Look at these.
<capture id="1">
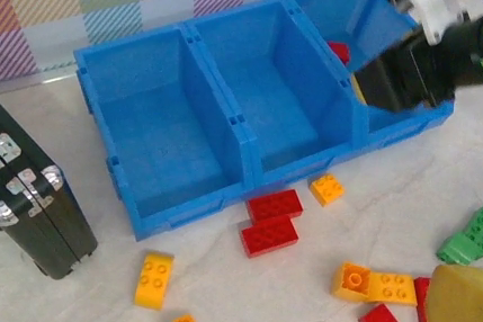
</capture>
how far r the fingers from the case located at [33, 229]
32.4 centimetres
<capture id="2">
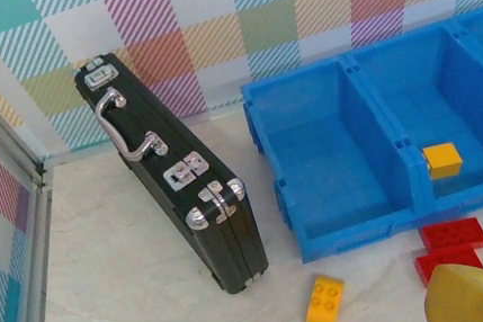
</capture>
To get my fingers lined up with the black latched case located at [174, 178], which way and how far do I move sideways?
Left by 2.5 centimetres
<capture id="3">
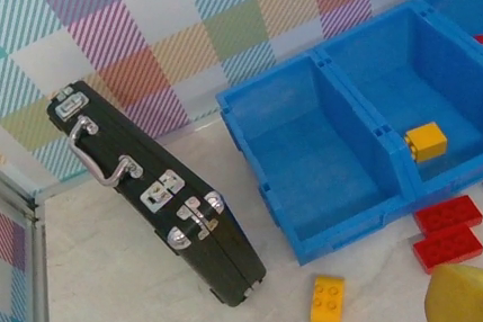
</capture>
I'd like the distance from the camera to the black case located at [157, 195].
41.5 centimetres
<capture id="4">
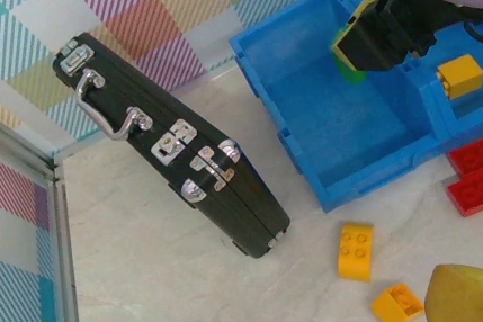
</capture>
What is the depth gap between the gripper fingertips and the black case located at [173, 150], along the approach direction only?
27.2 centimetres
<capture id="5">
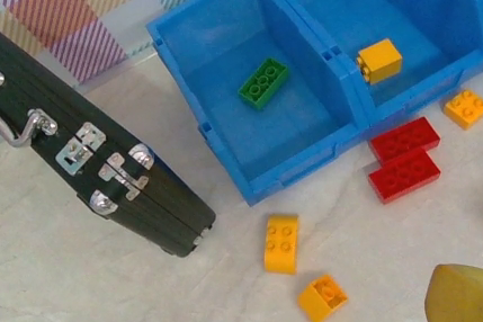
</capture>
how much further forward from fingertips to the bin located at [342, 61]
35.3 centimetres
